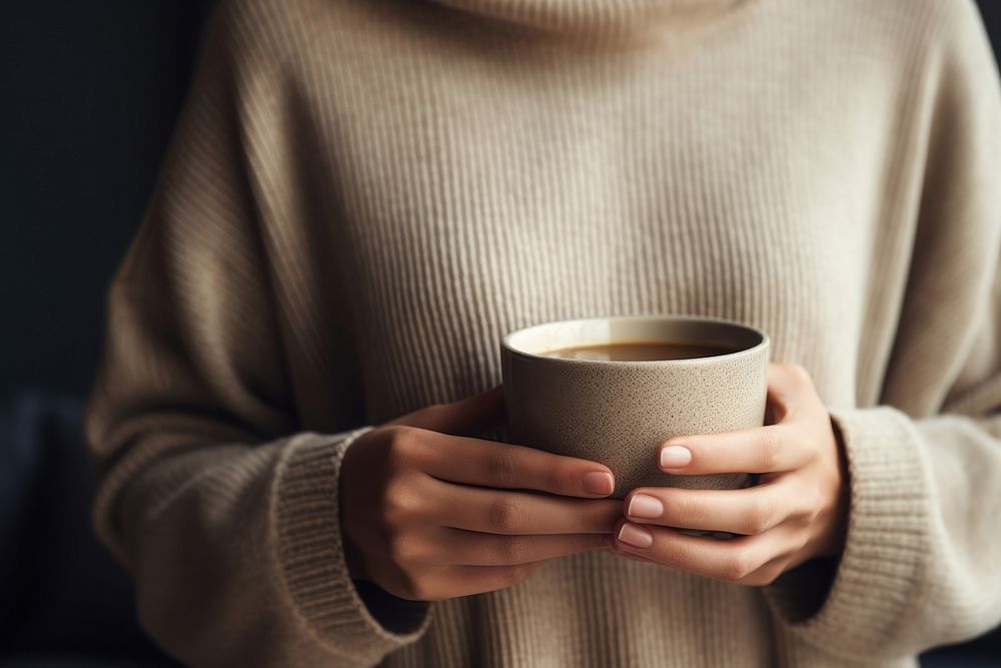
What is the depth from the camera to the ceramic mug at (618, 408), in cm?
43.6
